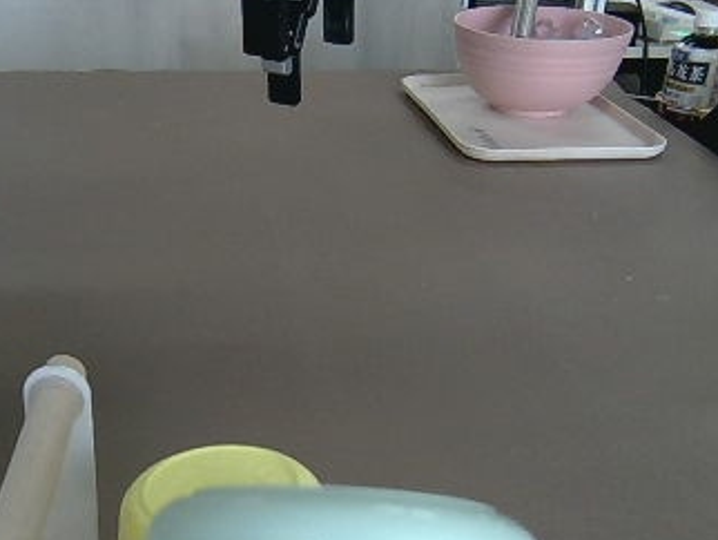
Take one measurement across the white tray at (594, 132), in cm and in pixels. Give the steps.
Real size ≈ 25.5 cm
Edges: (425, 110), (663, 147)
Size in the image = √((663 - 425)² + (147 - 110)²) = 241 px
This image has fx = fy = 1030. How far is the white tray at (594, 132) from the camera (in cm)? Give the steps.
Depth = focal length · real size / size in the image = 1030 · 25.5 / 241 = 109.0 cm
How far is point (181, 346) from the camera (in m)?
0.69
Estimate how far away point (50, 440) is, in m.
0.28
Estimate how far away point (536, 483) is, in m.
0.56
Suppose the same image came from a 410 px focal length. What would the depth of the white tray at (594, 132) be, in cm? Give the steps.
Depth = focal length · real size / size in the image = 410 · 25.5 / 241 = 43.4 cm
